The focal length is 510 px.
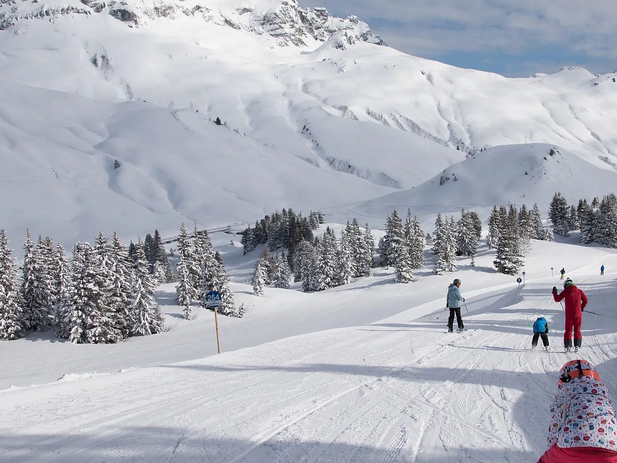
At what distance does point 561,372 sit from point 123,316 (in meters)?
37.3

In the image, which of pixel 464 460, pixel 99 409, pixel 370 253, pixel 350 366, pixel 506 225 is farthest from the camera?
pixel 370 253

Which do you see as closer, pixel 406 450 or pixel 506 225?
pixel 406 450

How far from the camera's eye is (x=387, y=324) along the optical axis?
1985 centimetres

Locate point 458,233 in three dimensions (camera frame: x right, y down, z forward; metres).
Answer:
(23.48, 0.36, 76.04)

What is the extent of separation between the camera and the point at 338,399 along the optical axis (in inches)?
313

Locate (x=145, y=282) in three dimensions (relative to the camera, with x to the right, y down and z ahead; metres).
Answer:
(-11.71, 3.76, 39.29)

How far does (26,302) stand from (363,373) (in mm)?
37155

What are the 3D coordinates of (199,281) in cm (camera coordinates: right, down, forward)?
(-935, 447, 4695)

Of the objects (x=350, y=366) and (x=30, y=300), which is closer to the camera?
(x=350, y=366)

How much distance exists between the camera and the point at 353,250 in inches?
2642

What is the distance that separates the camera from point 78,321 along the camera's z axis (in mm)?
35302

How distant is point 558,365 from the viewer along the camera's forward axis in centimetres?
957

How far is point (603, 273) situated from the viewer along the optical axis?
4988 centimetres

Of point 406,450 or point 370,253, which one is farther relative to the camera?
point 370,253

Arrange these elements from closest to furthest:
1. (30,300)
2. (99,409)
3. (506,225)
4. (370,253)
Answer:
(99,409), (30,300), (506,225), (370,253)

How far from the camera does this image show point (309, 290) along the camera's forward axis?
5984cm

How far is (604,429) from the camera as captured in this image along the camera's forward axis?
316 cm

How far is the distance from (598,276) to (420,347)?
41668 mm

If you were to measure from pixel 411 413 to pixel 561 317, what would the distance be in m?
14.1

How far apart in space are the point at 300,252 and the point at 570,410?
7229 centimetres

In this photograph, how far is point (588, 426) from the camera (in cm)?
318

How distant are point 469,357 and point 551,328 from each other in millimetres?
7176
